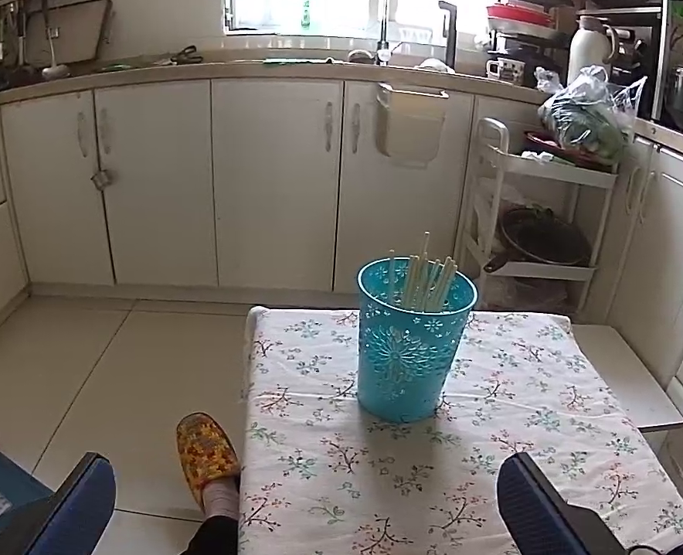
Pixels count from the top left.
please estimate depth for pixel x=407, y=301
57.4cm
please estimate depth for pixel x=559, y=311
135.1cm
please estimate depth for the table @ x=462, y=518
41.9cm
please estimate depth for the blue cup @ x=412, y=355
49.2cm
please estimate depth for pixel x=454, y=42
158.3cm
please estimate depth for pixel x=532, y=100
125.8cm
